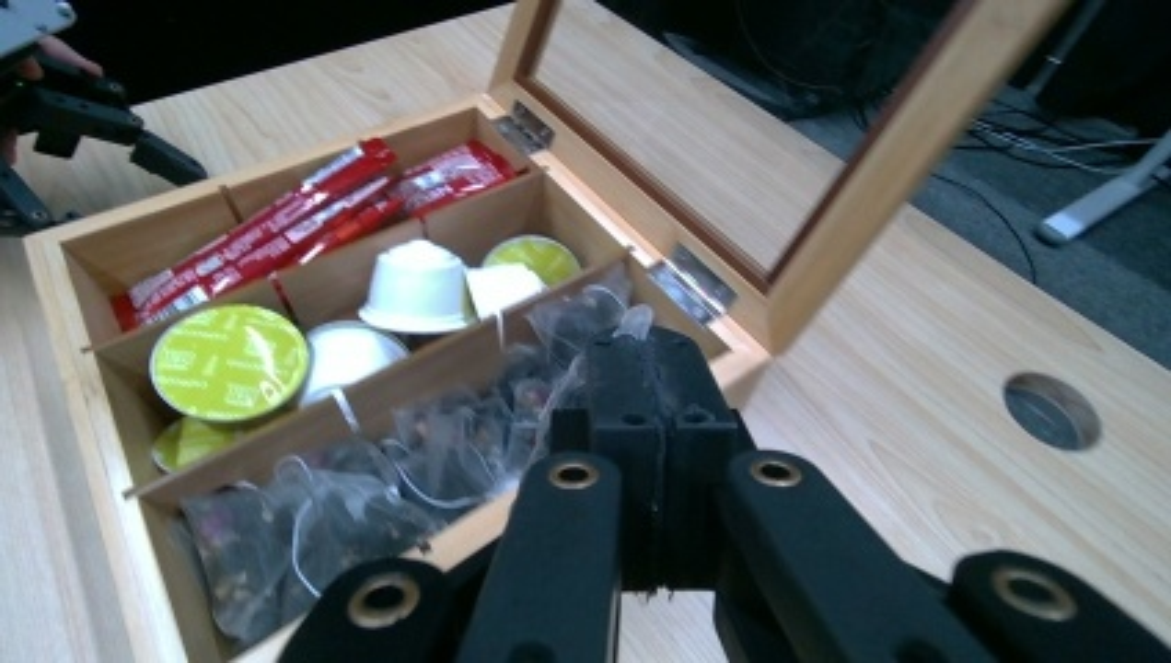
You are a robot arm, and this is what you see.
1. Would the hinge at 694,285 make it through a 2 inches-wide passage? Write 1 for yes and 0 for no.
1
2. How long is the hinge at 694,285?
1.4 inches
